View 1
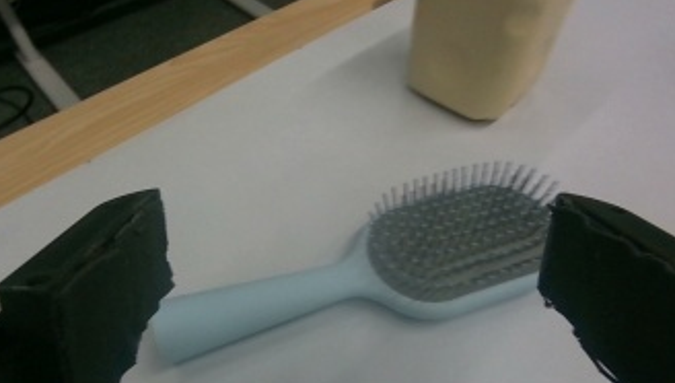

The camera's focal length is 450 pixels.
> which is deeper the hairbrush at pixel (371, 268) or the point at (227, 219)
the point at (227, 219)
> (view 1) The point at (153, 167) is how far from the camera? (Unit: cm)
roughly 29.8 centimetres
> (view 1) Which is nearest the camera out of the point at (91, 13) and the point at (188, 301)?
the point at (188, 301)
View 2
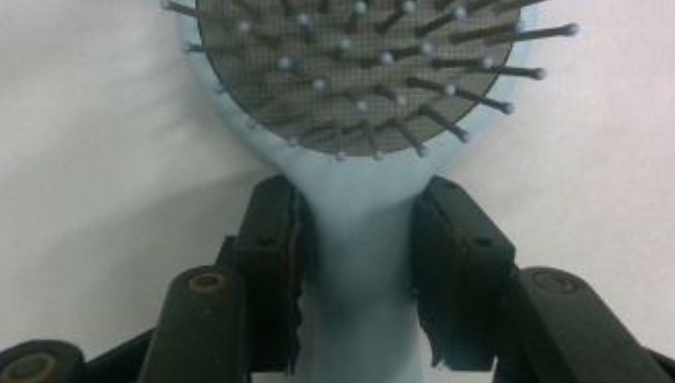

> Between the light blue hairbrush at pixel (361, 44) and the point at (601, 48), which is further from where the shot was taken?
the point at (601, 48)
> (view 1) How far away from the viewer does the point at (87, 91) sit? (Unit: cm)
roughly 135.8 centimetres
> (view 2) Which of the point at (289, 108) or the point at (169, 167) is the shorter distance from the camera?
the point at (289, 108)
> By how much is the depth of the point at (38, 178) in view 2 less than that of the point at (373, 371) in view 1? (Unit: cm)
11.1 centimetres
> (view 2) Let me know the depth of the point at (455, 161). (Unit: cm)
roughly 10.9 centimetres
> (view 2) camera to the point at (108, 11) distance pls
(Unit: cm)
roughly 10.1 centimetres
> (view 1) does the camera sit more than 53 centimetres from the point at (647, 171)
no
